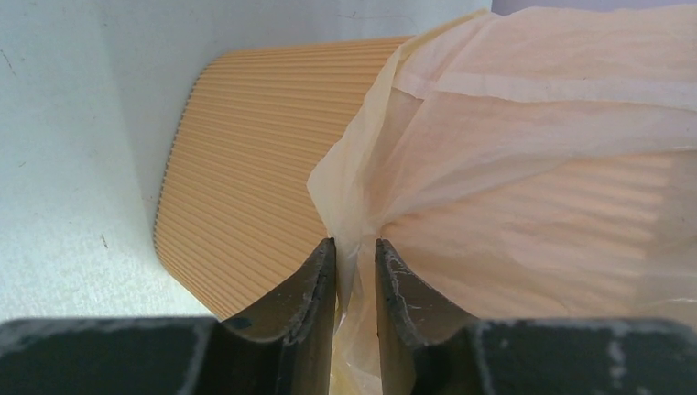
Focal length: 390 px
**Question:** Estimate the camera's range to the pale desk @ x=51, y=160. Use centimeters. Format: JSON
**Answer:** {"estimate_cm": 23.0}

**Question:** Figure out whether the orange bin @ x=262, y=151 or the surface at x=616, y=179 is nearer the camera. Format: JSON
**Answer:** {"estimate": "surface at x=616, y=179"}

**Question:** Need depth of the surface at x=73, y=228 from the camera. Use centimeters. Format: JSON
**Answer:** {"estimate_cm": 24.7}

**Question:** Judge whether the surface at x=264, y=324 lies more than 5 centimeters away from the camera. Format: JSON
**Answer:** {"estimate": true}

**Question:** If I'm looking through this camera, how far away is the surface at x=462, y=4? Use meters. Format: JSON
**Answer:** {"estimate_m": 0.565}

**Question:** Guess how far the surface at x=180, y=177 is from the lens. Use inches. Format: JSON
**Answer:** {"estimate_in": 10.6}

